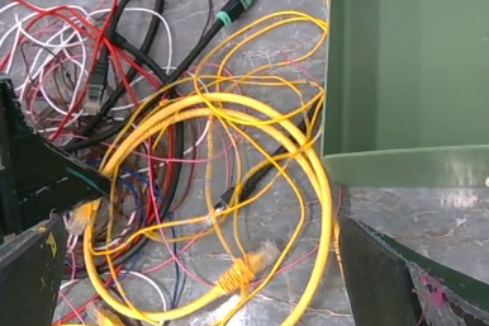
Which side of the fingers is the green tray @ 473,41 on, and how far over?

172 mm right

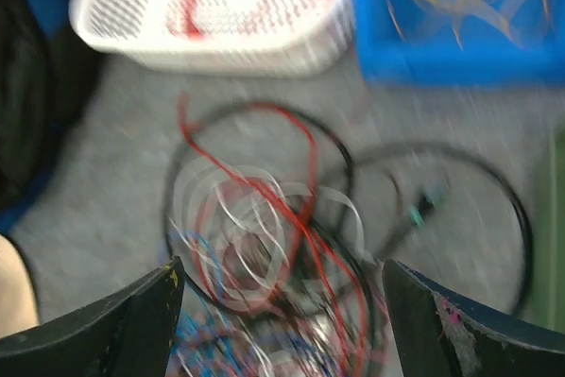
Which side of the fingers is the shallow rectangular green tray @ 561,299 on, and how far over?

201 mm right

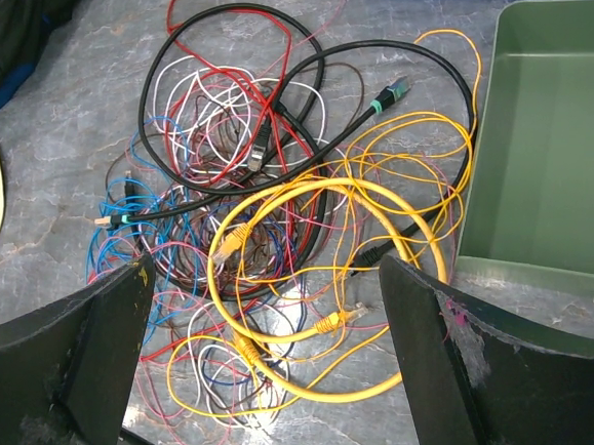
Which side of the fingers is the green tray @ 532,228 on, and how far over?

198 mm right

